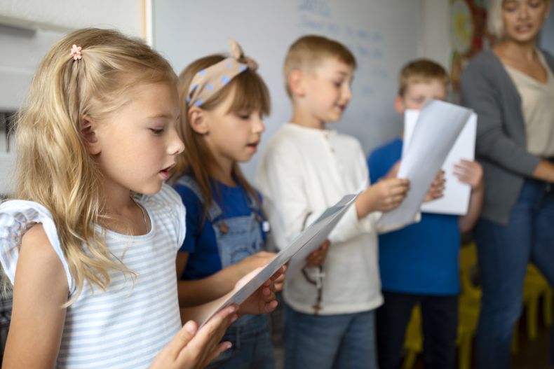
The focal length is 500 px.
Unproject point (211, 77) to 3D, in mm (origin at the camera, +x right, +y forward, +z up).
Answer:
(-146, 1117, 238)

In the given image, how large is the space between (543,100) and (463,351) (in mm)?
1153

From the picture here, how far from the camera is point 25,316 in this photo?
61cm

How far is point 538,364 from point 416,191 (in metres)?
1.46

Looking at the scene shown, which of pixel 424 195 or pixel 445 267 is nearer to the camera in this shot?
pixel 424 195

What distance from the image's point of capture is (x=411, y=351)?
2205mm

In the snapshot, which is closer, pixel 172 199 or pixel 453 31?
pixel 172 199

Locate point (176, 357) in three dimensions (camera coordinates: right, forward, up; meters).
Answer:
(-0.13, 0.66, -0.23)

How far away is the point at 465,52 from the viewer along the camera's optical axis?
9.02 feet

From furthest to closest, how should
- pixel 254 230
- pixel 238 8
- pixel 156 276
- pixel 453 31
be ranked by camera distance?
pixel 453 31, pixel 238 8, pixel 254 230, pixel 156 276

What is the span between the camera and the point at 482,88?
1.67 metres

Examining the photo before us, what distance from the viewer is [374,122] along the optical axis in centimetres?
216

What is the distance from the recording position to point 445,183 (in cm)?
157

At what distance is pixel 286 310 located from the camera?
1481mm

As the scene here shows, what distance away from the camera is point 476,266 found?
257 cm

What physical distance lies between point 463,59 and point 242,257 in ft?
7.04

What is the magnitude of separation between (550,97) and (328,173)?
0.89 m

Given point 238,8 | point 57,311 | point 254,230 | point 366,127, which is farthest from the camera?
point 366,127

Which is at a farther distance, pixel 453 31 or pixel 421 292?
pixel 453 31

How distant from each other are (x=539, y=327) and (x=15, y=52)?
2.87 meters

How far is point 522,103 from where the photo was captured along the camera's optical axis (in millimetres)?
1665

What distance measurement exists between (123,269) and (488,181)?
1.37 meters

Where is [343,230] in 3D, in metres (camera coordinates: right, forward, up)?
(0.17, 1.27, -0.11)
